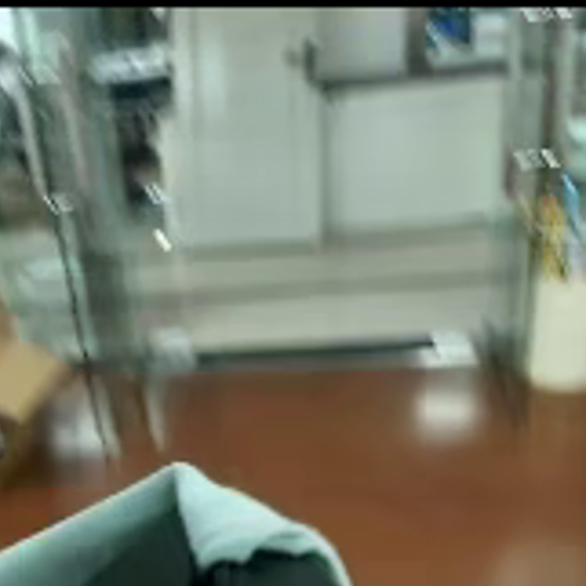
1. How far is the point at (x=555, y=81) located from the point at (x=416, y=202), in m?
0.237 m.
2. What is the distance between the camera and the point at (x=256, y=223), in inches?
48.3 in.
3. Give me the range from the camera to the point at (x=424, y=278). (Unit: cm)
131.7 cm.
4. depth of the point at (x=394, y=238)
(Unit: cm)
128.7 cm.
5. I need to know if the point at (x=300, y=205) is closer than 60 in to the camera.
Yes.
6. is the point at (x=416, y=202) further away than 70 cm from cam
Yes.
